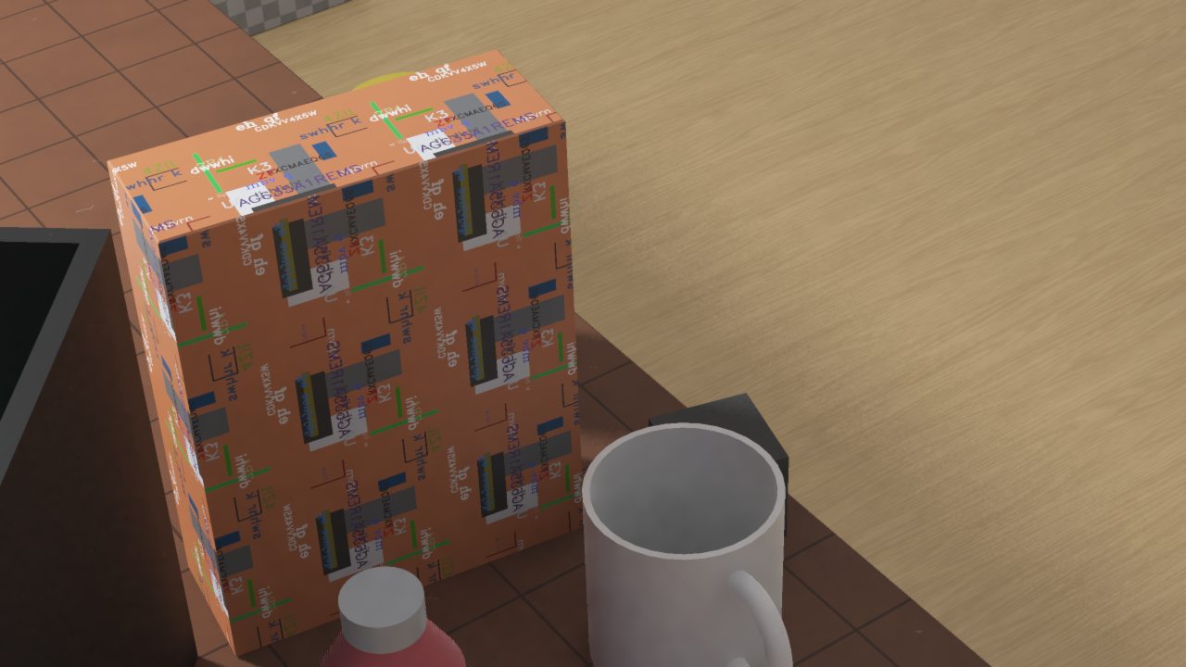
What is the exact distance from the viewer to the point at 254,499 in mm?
880

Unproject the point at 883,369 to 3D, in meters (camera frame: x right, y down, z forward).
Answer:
(0.299, 0.037, 2.265)

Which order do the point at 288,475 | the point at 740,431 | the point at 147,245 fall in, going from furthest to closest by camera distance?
the point at 740,431 > the point at 288,475 > the point at 147,245

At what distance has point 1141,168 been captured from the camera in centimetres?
253.8

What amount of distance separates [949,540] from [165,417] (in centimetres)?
128.2

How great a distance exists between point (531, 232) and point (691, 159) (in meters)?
1.724

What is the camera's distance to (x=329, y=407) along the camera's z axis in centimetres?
87.1

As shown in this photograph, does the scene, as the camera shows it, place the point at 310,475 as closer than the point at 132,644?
No

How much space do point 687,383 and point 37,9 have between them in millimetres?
1028

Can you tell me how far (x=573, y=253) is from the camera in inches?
96.14

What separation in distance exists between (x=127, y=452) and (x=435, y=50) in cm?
202.1

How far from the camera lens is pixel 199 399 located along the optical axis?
0.839 m

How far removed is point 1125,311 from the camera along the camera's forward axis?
7.637 feet

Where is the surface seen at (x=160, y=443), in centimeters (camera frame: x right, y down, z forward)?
(-20.3, 5.2, 103.4)

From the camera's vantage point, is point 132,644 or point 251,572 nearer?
point 132,644

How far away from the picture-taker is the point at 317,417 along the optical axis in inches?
34.31

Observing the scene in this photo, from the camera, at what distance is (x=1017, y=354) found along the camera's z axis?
7.472ft

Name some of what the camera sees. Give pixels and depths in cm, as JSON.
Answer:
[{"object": "box", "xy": [359, 338], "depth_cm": 85.9}]
